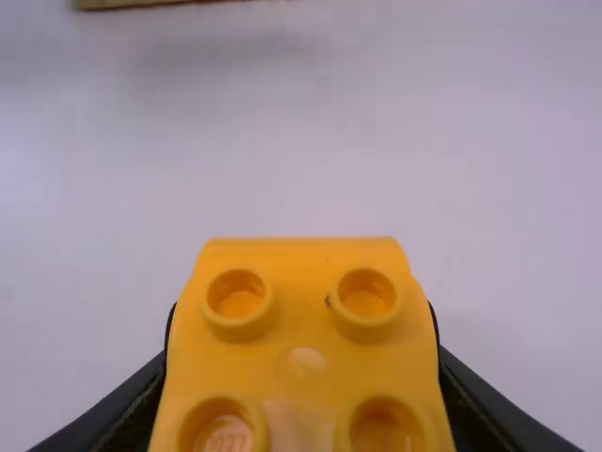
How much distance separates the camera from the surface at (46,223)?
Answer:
roughly 166 millimetres
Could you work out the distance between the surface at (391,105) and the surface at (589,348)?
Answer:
roughly 164 millimetres
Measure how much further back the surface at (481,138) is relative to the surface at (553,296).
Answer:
roughly 68 millimetres
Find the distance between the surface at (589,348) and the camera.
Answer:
roughly 125 millimetres
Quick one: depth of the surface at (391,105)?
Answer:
roughly 230 millimetres
